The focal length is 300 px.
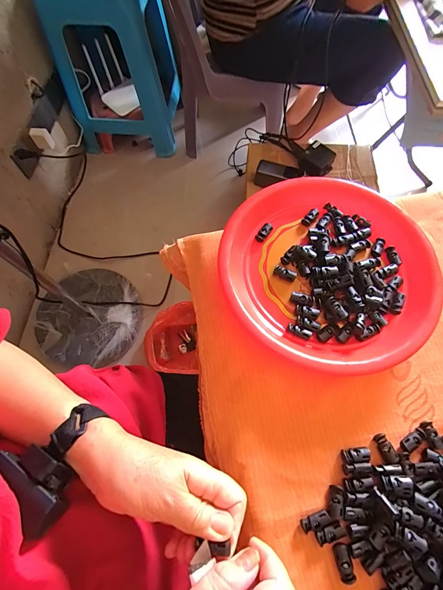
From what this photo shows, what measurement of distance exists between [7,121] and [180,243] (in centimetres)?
72.6

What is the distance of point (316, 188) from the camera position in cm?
41.3

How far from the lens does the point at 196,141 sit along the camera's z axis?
115.3 cm

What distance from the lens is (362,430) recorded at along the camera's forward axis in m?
0.321

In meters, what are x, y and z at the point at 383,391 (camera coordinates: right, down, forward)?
(0.181, 0.108, 0.334)

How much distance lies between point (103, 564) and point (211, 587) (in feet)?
0.340

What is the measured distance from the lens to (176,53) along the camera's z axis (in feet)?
3.573

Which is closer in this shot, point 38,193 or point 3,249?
point 3,249

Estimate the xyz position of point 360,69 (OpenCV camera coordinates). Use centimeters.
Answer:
(37.9, -61.2, 80.8)

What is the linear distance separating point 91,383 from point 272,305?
0.757ft

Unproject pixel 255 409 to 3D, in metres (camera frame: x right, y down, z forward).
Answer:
(0.037, 0.123, 0.325)

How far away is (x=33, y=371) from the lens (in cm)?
30.1

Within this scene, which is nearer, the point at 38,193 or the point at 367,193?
the point at 367,193

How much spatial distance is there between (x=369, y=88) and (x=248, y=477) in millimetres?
1028

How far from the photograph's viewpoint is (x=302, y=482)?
301mm

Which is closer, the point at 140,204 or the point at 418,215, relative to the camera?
the point at 418,215

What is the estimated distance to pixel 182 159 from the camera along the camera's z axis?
3.812 feet

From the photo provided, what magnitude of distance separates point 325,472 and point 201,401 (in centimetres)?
14.9

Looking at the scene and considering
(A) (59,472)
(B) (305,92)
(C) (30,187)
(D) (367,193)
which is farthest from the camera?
(B) (305,92)

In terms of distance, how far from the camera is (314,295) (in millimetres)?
354

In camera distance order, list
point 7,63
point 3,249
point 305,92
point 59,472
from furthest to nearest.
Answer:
point 305,92 > point 7,63 > point 3,249 > point 59,472

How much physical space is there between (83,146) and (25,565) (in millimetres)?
1225

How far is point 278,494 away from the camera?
0.297 m
